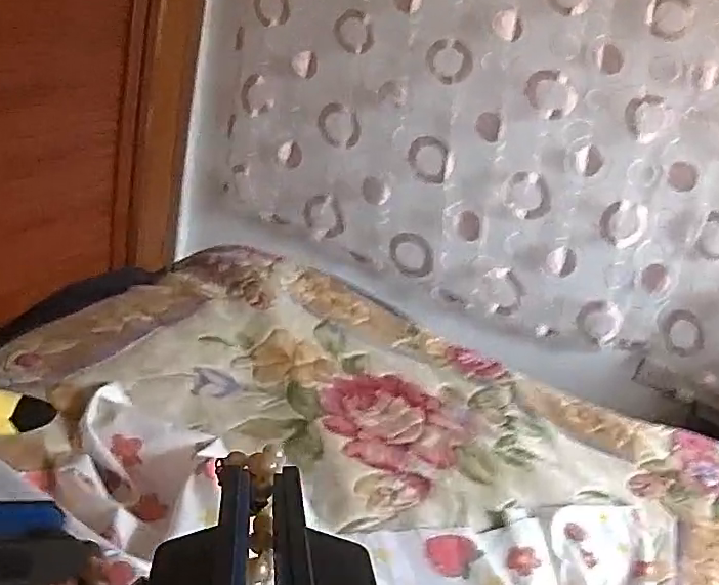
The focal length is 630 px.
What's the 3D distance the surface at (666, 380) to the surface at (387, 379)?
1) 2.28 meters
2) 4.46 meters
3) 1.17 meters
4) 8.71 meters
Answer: 3
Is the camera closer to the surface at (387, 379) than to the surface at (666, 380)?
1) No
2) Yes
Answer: 2
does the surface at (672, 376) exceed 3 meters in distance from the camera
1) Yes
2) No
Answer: 2
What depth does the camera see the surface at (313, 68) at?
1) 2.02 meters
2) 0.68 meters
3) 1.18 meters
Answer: 1
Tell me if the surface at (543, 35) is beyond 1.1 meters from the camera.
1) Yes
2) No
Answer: 1
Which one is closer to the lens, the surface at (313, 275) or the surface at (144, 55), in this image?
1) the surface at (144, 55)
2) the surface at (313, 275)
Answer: 1
